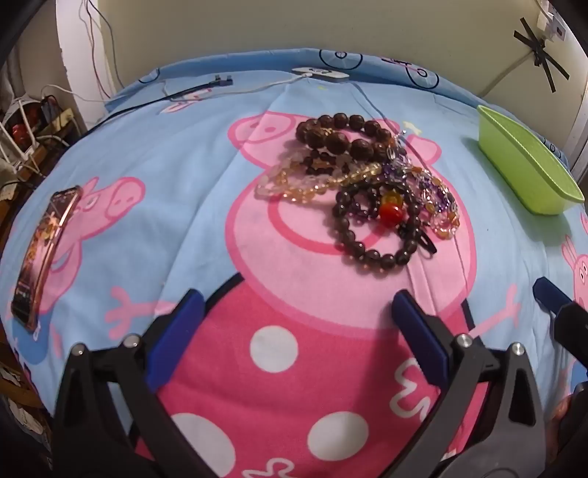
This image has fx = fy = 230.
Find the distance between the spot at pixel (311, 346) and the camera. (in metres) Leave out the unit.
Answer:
0.097
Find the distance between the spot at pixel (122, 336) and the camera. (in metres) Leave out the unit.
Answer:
0.092
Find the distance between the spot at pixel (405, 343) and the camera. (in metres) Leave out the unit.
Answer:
0.095
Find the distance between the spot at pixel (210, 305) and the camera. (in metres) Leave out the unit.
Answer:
0.109
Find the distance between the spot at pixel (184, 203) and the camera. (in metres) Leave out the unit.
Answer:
0.148
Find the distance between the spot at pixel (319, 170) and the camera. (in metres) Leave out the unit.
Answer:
0.159
